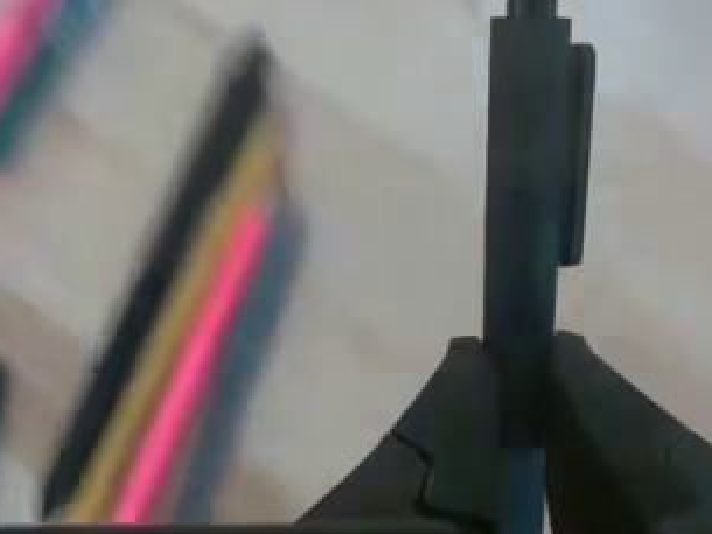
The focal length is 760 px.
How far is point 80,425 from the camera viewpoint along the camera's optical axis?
0.218 meters

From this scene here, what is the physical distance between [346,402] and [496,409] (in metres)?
0.128

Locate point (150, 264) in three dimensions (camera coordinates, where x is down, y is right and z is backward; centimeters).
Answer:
(-0.1, -5.5, -21.5)

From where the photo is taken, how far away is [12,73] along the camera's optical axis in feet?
0.733

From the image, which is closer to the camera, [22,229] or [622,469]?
[622,469]

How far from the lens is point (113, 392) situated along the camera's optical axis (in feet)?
0.710

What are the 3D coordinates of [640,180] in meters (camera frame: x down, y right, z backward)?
(-0.022, 0.074, -0.189)

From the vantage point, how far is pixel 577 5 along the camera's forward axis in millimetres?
192

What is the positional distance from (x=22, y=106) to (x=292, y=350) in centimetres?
10.5

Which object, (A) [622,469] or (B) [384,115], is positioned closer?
(A) [622,469]

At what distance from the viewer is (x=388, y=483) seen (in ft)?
0.216

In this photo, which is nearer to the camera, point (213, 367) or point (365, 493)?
point (365, 493)

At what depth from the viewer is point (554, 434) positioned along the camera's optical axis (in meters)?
0.082

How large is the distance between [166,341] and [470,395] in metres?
0.144

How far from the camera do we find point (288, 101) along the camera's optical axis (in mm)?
210

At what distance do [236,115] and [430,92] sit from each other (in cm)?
5.3

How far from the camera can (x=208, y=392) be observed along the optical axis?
0.215 m

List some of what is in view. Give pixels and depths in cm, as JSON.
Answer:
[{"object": "dark pen", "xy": [524, 164], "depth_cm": 9.5}]
